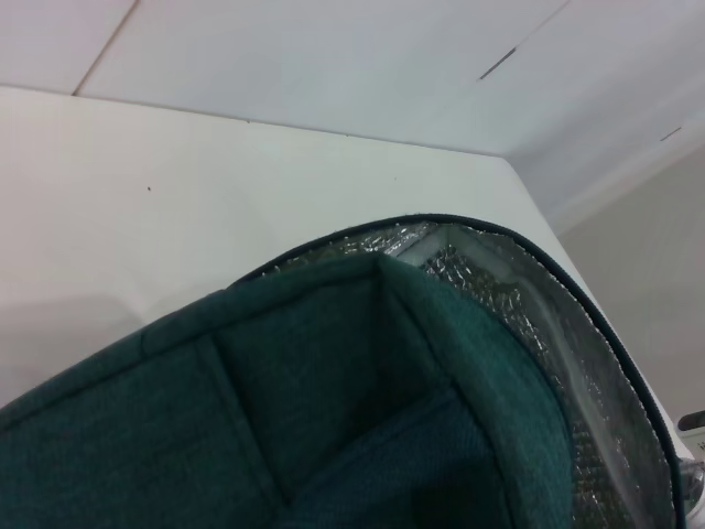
Is it the case that the spot at pixel <662, 257> is closer to the camera than the spot at pixel <38, 143>?
no
Estimate the camera's range to the spot at pixel <216, 142>. Use a full sentence.
From the viewpoint of this photo, the spot at pixel <216, 142> is 49.2 cm away.
distance camera the spot at pixel <50, 218>
Use a full sentence.
The camera's distance to the spot at pixel <50, 218> comes out to 35.5 cm.
please estimate depth for the spot at pixel <673, 299>
Use a full sentence.
The depth at the spot at pixel <673, 299> is 147.4 cm.
Which would the camera see as farther away: the spot at pixel <610, 129> or the spot at pixel <49, 172>? Use a full sentence.
Ranking the spot at pixel <610, 129> and the spot at pixel <49, 172> by depth, the farther comes out as the spot at pixel <610, 129>.
